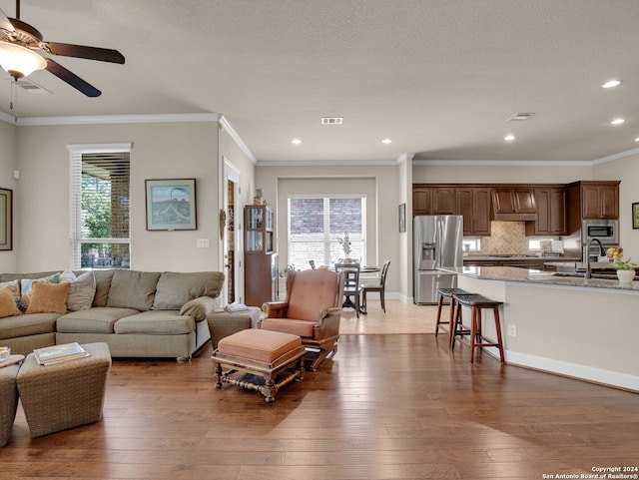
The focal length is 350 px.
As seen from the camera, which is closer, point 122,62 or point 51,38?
point 122,62

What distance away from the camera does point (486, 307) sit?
11.8 ft

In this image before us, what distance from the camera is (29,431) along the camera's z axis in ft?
7.64

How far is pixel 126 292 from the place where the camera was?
417 cm

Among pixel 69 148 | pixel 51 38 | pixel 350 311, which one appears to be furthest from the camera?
pixel 350 311

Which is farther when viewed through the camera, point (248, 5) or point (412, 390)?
point (412, 390)

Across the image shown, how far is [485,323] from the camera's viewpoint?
13.3ft

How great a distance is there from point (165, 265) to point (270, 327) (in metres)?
2.02

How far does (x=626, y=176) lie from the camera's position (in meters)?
6.69

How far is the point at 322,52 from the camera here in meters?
3.06

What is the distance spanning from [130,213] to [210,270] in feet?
4.38

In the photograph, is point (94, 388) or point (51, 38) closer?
point (94, 388)

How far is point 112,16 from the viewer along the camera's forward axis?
2594mm

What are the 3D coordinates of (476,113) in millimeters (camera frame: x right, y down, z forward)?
(2052, -1655, 4594)

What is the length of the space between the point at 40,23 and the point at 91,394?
2778 millimetres

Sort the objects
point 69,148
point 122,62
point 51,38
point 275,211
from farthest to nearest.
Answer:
point 275,211, point 69,148, point 51,38, point 122,62

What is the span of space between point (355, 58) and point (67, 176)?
4.16m

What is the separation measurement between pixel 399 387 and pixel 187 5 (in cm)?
337

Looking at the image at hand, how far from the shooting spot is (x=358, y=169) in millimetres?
7488

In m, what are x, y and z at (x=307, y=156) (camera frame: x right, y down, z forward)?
(-0.25, -1.66, 6.97)

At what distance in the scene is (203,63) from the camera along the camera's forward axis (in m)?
3.28

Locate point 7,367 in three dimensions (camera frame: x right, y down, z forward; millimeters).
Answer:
(-2067, 847, 2332)

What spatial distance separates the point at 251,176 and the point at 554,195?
246 inches
